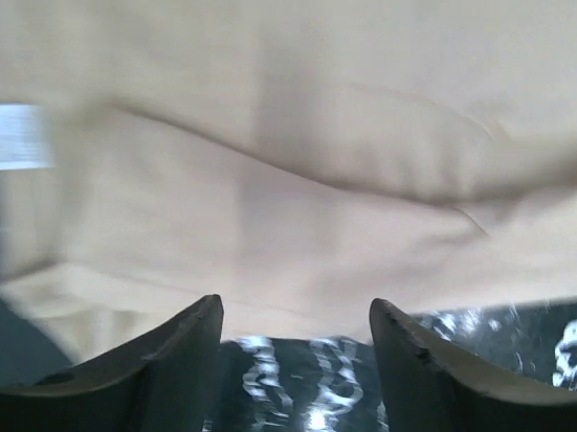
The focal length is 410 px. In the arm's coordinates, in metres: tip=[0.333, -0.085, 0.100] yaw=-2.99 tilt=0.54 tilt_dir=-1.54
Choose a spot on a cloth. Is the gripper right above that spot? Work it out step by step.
Cloth: pixel (303, 161)
Where the gripper would land: (287, 249)
Gap right in the picture ≈ 0.008 m
Gap up in the picture ≈ 0.044 m
Picture right, in the arm's axes = (cos(yaw), sin(yaw)) = (cos(-2.99), sin(-2.99)) = (-0.989, -0.151)
Picture up, in the arm's axes = (-sin(yaw), cos(yaw)) = (0.151, -0.989)
Move = gap right × picture right + gap up × picture up = 0.008 × (-0.989, -0.151) + 0.044 × (0.151, -0.989) = (-0.001, -0.045) m
Target = tip + move = (0.333, -0.085) + (-0.001, -0.045) = (0.332, -0.130) m
Distance to move = √((-0.001)² + (-0.045)²) = 0.045 m
Lined up (within 0.02 m)? 0.045 ≥ 0.02, so no
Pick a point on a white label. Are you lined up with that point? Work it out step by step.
White label: pixel (4, 136)
Where the gripper would land: (287, 249)
Gap right in the picture ≈ -0.139 m
Gap up in the picture ≈ 0.056 m
Picture right, in the arm's axes = (cos(yaw), sin(yaw)) = (cos(-2.99), sin(-2.99)) = (-0.989, -0.151)
Picture up, in the arm's axes = (-sin(yaw), cos(yaw)) = (0.151, -0.989)
Move = gap right × picture right + gap up × picture up = -0.139 × (-0.989, -0.151) + 0.056 × (0.151, -0.989) = (0.146, -0.034) m
Target = tip + move = (0.333, -0.085) + (0.146, -0.034) = (0.479, -0.119) m
Distance to move = √(0.146² + (-0.034)²) = 0.150 m
Lined up (within 0.02 m)? 0.150 ≥ 0.02, so no
